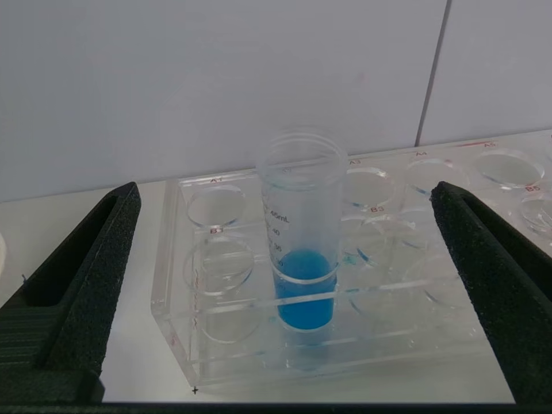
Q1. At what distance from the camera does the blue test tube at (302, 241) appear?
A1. 0.139m

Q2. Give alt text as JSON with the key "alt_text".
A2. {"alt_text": "A clear plastic tube of blue liquid standing in a transparent rack between two dark gripper fingers"}

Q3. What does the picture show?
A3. A gripper's two dark fingers frame a clear rack on a white surface, holding a plastic tube with blue liquid at the bottom.

